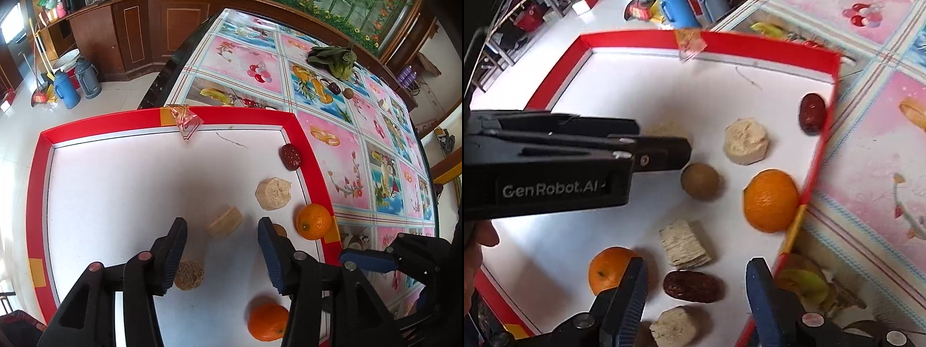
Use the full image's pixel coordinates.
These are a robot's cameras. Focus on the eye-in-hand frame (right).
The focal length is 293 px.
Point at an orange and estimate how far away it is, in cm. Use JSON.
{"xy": [770, 200], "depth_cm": 13.7}
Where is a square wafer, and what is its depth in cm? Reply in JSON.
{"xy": [686, 243], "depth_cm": 14.6}
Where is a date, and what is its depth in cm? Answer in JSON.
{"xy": [692, 287], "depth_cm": 14.3}
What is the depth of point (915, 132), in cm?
15.2
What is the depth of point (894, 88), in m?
0.170
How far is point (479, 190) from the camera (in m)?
0.070
